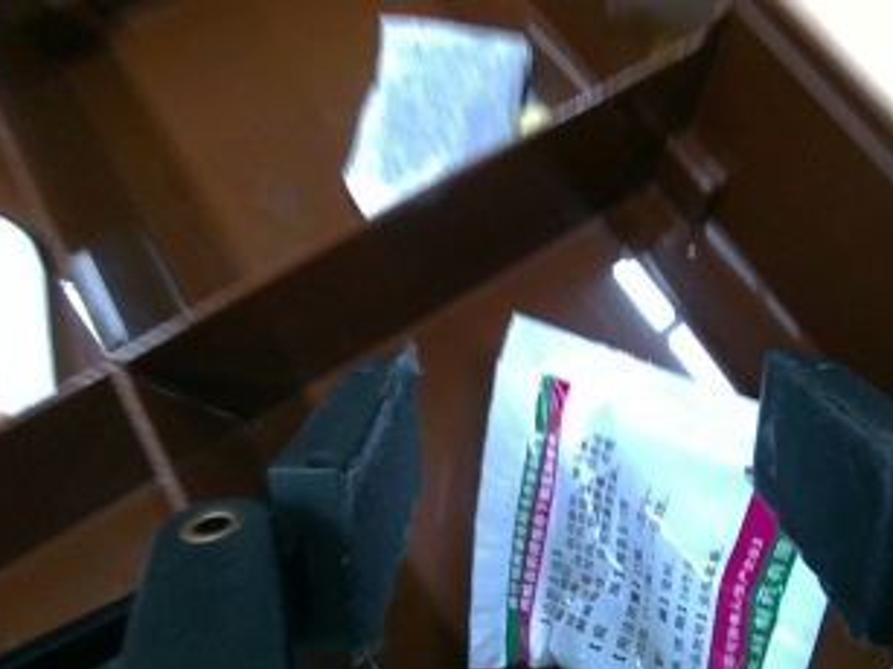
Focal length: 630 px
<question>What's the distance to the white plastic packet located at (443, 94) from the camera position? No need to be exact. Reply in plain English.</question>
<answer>The camera is 159 mm from the white plastic packet located at (443, 94).</answer>
